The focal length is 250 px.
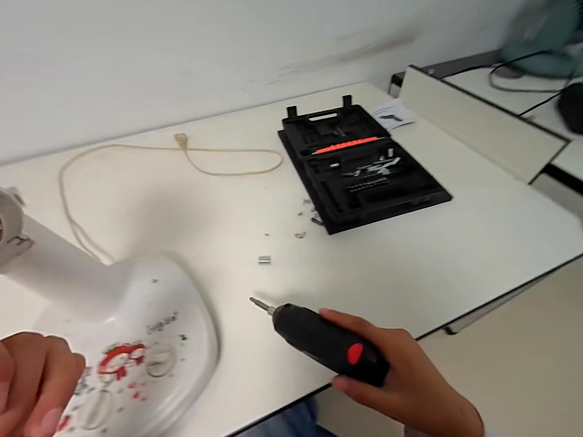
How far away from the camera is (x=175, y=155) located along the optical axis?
58.1 centimetres

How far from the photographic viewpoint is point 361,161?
511mm

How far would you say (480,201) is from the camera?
0.629 m

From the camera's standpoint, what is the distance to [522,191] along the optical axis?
0.498m

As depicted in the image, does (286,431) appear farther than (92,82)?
No

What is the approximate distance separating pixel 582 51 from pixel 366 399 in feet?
4.012

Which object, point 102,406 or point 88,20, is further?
point 88,20

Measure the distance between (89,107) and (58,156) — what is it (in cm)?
20.1

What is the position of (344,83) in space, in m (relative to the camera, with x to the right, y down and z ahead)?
(0.155, -0.398, 0.732)

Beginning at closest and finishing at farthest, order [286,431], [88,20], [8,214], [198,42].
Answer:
[8,214] < [286,431] < [88,20] < [198,42]

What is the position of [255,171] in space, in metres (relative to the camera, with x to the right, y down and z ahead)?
(-0.077, -0.100, 0.531)

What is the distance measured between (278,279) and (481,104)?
54.4 cm

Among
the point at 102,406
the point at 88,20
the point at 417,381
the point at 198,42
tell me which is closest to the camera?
the point at 417,381

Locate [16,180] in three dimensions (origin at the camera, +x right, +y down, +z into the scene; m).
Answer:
(-0.558, -0.076, 0.502)

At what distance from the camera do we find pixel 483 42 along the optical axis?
0.880 m

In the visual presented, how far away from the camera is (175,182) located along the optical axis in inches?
20.79

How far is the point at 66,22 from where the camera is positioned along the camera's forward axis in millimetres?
492

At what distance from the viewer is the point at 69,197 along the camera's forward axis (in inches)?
20.06

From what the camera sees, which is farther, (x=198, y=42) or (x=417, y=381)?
(x=198, y=42)

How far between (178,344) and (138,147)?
511mm

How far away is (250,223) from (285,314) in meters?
0.205

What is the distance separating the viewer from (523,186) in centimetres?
48.7

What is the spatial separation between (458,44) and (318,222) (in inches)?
40.16
